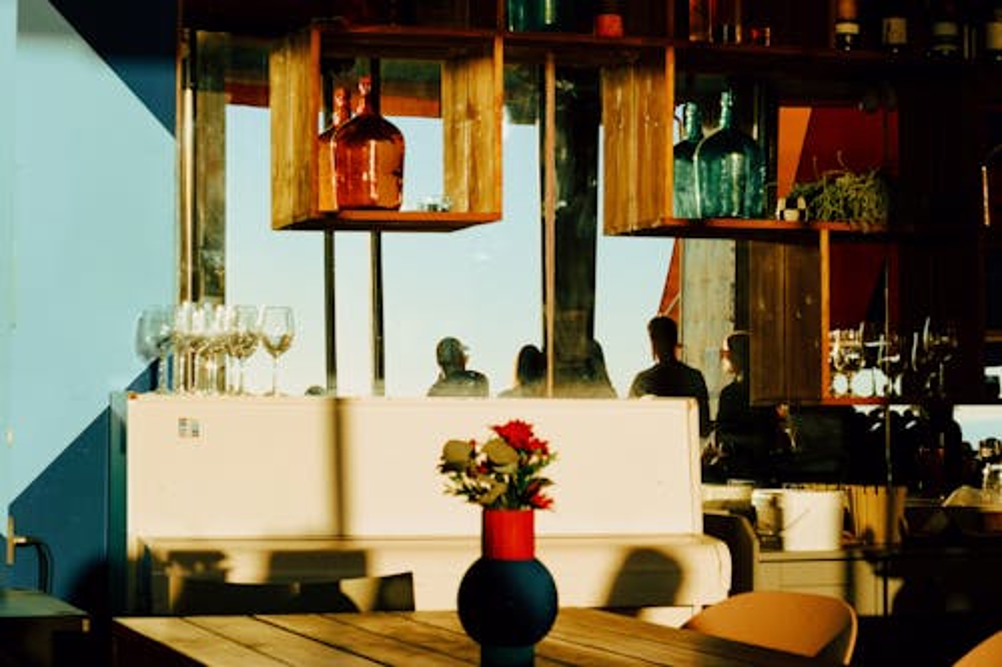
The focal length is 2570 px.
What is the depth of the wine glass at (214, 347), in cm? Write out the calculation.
Opposite edges: (214, 304), (214, 390)
True span ≈ 21.5 cm
Apparent span = 390 − 304 = 86 px
Distance = focal length × true span / apparent span = 2570 × 21.5 / 86 = 642.5 cm
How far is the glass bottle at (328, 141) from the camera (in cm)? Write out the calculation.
Opposite edges: (340, 86), (323, 211)
True span ≈ 32.5 cm
Apparent span = √((340 − 323)² + (211 − 86)²) = 126 px
Distance = focal length × true span / apparent span = 2570 × 32.5 / 126 = 662.9 cm
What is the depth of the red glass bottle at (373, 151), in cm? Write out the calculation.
Opposite edges: (369, 75), (368, 210)
True span ≈ 34.4 cm
Apparent span = √((369 − 368)² + (210 − 75)²) = 135 px
Distance = focal length × true span / apparent span = 2570 × 34.4 / 135 = 654.9 cm
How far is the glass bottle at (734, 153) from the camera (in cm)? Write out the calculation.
Opposite edges: (730, 89), (729, 218)
True span ≈ 35.1 cm
Apparent span = √((730 − 729)² + (218 − 89)²) = 129 px
Distance = focal length × true span / apparent span = 2570 × 35.1 / 129 = 699.3 cm
